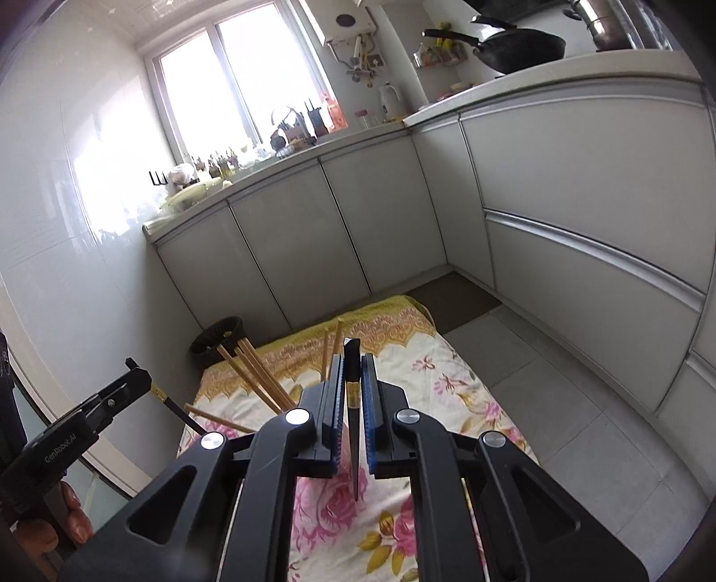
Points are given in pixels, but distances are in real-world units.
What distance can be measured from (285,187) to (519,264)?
89.8cm

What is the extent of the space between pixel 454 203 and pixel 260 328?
1010 mm

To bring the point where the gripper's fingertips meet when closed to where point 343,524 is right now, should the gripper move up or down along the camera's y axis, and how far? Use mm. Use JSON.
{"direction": "down", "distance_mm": 262}

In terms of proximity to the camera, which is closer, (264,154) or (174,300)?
(174,300)

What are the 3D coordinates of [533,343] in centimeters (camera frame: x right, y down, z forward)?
(60.4, 15.8, 77.3)

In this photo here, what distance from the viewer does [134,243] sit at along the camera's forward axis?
2.744 ft

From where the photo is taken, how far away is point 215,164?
1.393 m

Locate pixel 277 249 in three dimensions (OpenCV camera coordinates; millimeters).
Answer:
(-316, -196, 1113)

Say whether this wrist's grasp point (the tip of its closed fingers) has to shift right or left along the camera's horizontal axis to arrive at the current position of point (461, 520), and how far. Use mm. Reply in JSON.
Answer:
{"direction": "right", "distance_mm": 21}

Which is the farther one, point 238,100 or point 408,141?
point 238,100

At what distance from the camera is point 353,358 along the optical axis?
0.125 m

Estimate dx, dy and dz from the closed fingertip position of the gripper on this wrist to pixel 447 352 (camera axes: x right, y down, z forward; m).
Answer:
(0.176, 0.069, 0.363)

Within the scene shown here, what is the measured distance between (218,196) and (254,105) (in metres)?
0.921

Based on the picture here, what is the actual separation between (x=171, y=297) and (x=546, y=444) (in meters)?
1.417

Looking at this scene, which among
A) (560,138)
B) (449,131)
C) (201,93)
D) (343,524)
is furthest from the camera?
(201,93)

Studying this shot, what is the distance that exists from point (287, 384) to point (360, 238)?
0.767 metres

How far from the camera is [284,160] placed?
3.202ft

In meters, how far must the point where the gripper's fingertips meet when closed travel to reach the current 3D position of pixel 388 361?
0.416

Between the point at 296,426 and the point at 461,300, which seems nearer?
the point at 296,426

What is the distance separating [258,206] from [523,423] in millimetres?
1176

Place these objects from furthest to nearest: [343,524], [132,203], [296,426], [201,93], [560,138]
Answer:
[201,93]
[132,203]
[560,138]
[343,524]
[296,426]

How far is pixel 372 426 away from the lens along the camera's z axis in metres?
0.077

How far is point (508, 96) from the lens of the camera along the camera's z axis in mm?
438

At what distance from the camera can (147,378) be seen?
0.151 meters

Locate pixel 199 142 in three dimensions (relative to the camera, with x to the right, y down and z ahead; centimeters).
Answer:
(-101.0, -100.9, 139.7)

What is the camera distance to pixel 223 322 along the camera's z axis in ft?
3.682

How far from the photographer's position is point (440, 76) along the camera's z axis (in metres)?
1.096
